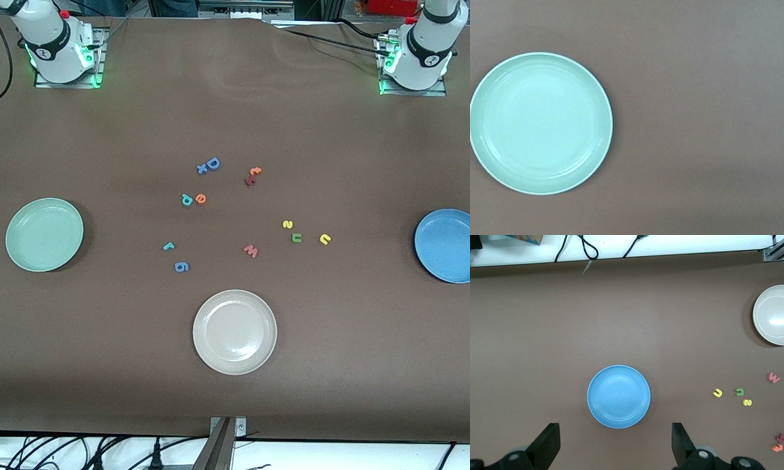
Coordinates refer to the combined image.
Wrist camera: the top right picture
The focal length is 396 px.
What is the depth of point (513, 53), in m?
0.549
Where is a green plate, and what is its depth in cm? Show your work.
Position in the image: (540, 123)
Edges: (540, 52), (540, 194)
Apparent size = 194 − 52 = 142 px
Physical size ≈ 20.0 cm
Depth = focal length × physical size ÷ apparent size = 396 × 20.0 ÷ 142 = 55.8 cm
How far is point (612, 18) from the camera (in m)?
0.543
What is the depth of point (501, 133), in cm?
56.1
